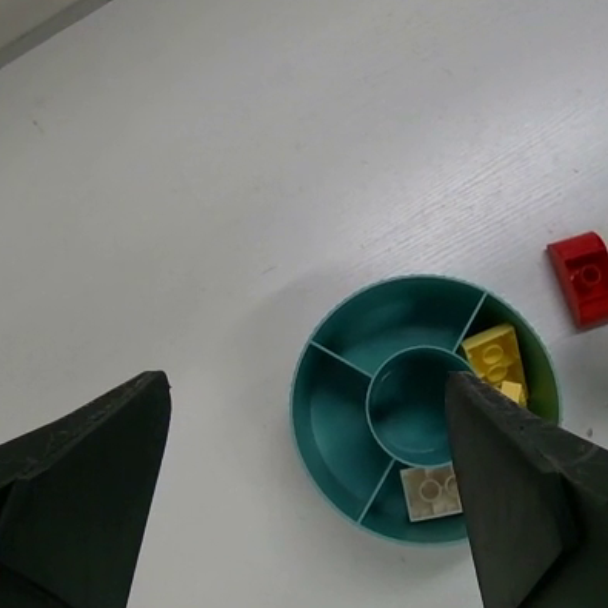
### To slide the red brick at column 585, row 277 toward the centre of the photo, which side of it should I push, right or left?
right

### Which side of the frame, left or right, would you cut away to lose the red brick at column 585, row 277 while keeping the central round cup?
right

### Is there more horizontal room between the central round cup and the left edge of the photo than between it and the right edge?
yes

